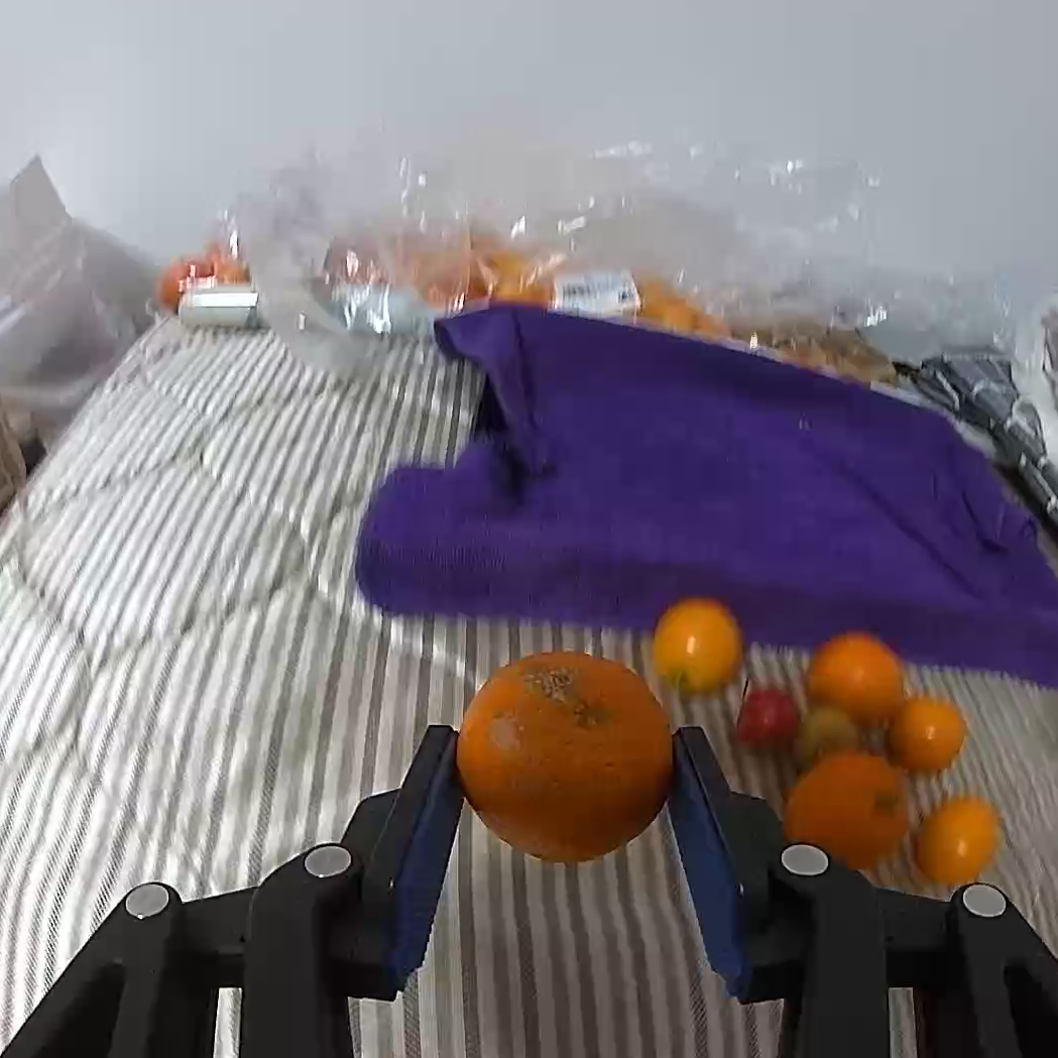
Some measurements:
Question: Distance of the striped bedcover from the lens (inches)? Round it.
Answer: 8 in

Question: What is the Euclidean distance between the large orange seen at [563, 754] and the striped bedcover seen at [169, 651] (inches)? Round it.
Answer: 7 in

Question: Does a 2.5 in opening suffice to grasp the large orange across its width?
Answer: Yes

